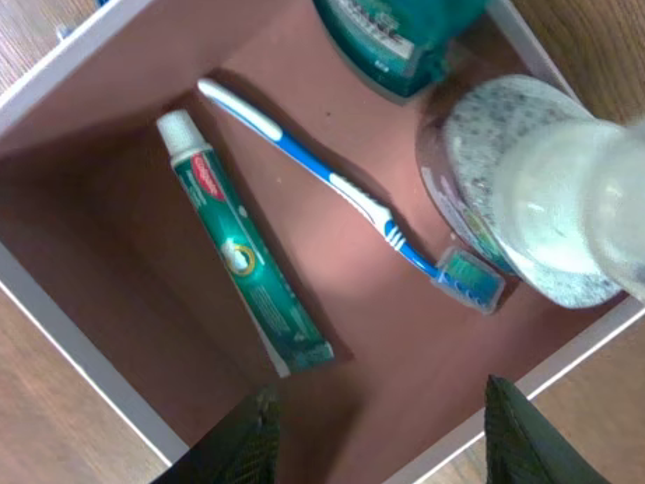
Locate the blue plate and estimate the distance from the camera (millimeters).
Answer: I can't find the blue plate in this picture.
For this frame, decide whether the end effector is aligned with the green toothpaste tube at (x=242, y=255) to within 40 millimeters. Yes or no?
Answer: No
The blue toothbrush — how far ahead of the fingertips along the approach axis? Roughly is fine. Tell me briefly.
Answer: About 156 millimeters along the axis.
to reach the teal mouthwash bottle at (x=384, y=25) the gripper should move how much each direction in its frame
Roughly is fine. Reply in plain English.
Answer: 5 millimeters right, 74 millimeters up and 82 millimeters forward from the fingertips.
